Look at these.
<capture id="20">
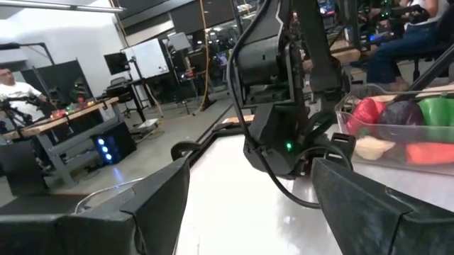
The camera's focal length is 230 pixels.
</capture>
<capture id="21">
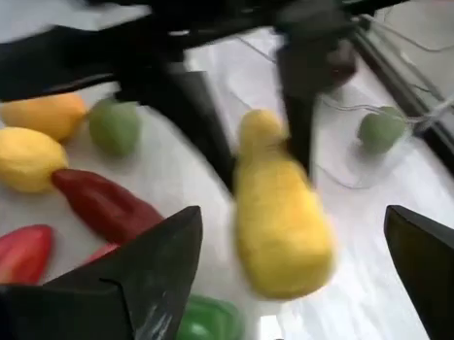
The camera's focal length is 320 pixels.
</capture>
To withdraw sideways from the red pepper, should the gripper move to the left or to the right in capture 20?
left
